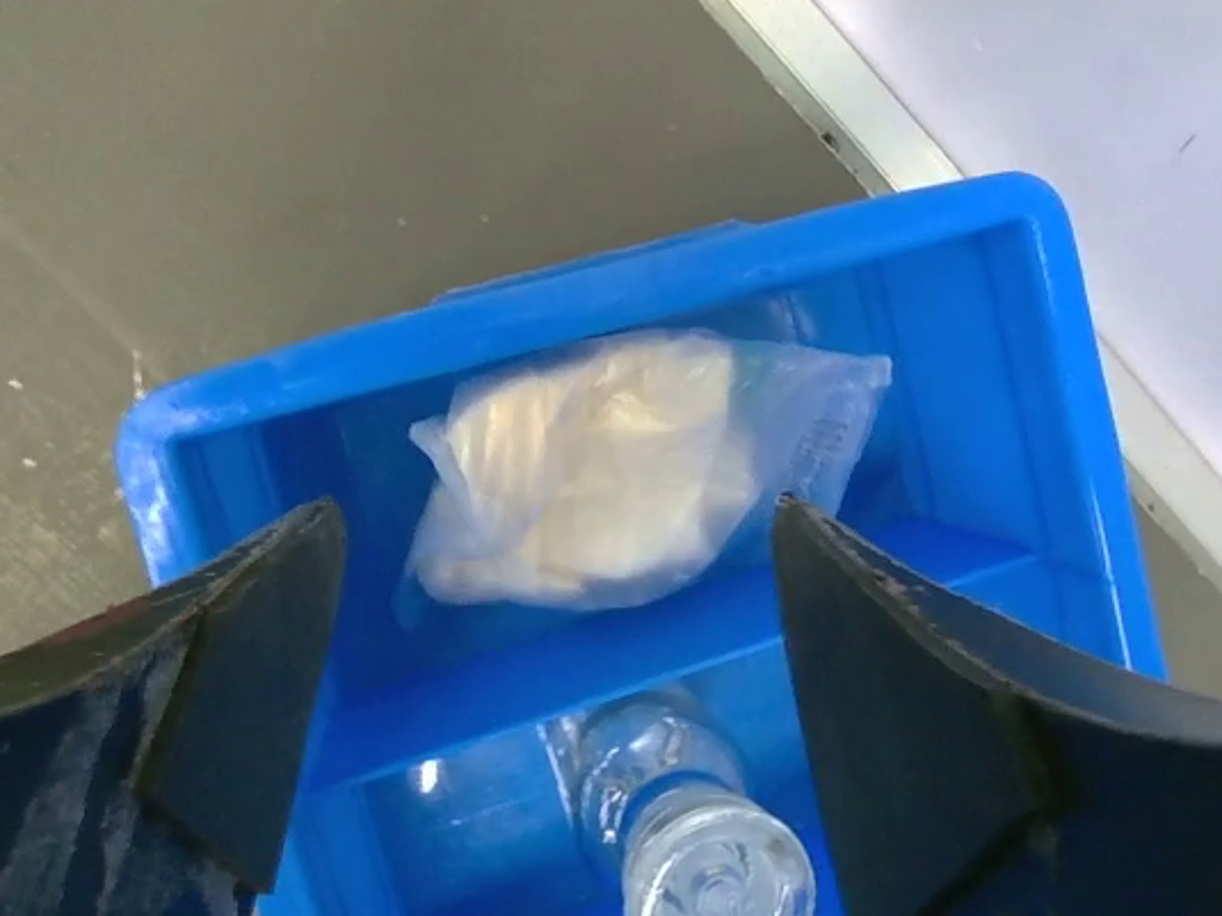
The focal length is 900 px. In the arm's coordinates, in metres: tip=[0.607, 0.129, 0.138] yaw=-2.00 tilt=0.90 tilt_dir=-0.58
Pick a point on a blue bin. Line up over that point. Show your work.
Blue bin: at (946, 373)
Where the gripper would land: (513, 495)
Gap right in the image ≈ 0.117 m
Gap up in the image ≈ 0.031 m
Image right, in the arm's axes = (cos(yaw), sin(yaw)) = (cos(-2.00), sin(-2.00)) = (-0.416, -0.909)
Image up, in the arm's axes = (-sin(yaw), cos(yaw)) = (0.909, -0.416)
Move = gap right * image right + gap up * image up = 0.117 * (-0.416, -0.909) + 0.031 * (0.909, -0.416) = (-0.020, -0.119) m
Goal = tip + move = (0.607, 0.129) + (-0.020, -0.119) = (0.587, 0.010) m
Distance to move = sqrt((-0.020)^2 + (-0.119)^2) = 0.121 m
Lined up before the move (within 0.02 m)? 0.121 >= 0.02, so no
